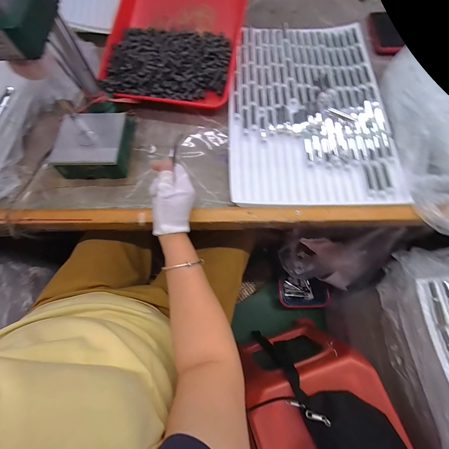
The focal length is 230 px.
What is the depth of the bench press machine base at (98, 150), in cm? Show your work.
Edge pixels: (52, 148), (131, 147)
Actual span ≈ 15.6 cm
Span in the image = √((131 - 52)² + (148 - 147)²) = 79 px
Depth = focal length × actual span / span in the image = 230 × 15.6 / 79 = 45.4 cm
